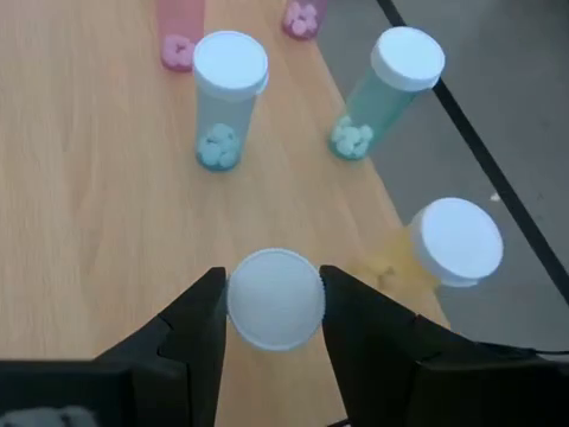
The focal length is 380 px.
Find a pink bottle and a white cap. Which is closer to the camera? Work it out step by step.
Pink bottle: pixel (296, 18), depth ≈ 21.4 cm
White cap: pixel (275, 290), depth ≈ 9.9 cm
Compare the depths: 9.9 < 21.4
Closer: white cap
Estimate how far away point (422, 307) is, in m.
0.17
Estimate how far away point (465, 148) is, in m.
1.47
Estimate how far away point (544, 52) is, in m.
1.75
